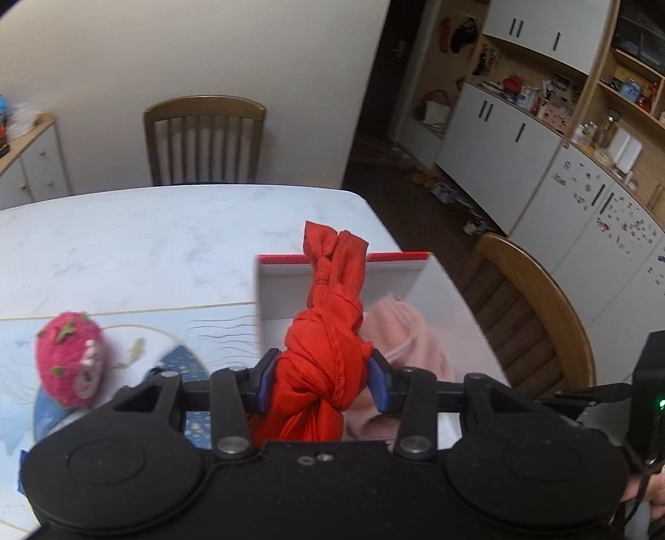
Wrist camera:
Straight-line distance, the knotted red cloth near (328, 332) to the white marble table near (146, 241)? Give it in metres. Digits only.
0.421
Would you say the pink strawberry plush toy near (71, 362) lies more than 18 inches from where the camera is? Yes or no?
no
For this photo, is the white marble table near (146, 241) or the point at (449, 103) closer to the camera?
white marble table near (146, 241)
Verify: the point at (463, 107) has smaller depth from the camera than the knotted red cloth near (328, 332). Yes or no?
no
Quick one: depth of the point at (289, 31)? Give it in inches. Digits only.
32.6
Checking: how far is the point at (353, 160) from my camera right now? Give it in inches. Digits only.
97.4
